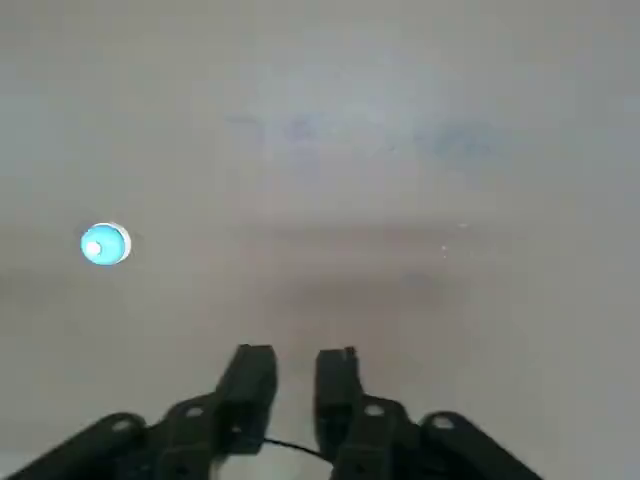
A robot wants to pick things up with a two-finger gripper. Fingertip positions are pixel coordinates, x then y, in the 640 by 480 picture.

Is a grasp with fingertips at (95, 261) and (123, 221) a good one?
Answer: Yes

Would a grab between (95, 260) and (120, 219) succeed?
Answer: Yes

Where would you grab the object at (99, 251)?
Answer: [[97, 217], [122, 267]]

